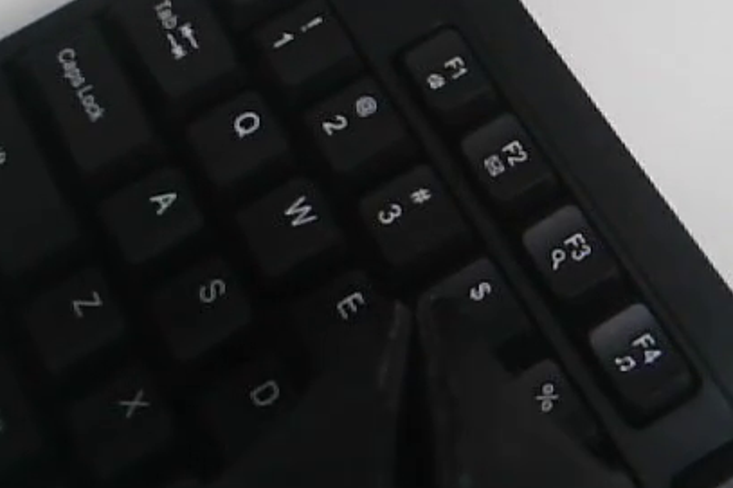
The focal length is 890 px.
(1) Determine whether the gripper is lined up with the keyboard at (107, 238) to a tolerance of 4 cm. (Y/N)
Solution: N.
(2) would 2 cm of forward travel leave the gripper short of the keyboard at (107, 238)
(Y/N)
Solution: Y.
